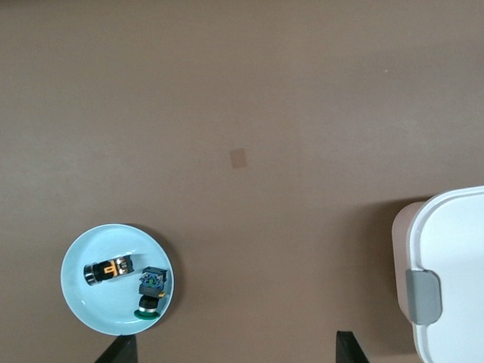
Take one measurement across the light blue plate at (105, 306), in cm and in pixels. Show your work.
Real size ≈ 18.5 cm
Edges: (61, 279), (173, 279)
Size in the image = 173 − 61 = 112 px
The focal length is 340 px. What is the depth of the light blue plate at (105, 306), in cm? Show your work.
Depth = focal length × real size / size in the image = 340 × 18.5 / 112 = 56.2 cm
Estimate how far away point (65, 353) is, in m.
0.578
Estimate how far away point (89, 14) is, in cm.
52.8
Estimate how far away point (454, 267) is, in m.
0.384
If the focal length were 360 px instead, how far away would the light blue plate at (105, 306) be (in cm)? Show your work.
Depth = focal length × real size / size in the image = 360 × 18.5 / 112 = 59.5 cm
